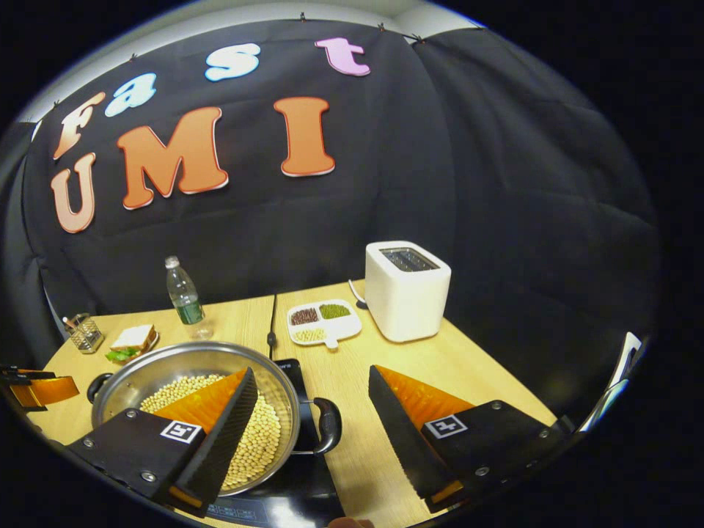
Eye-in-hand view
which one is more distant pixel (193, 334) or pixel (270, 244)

pixel (270, 244)

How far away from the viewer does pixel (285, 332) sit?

49.4 cm

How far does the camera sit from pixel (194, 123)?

46.4 cm

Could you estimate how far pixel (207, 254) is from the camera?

61.7 cm

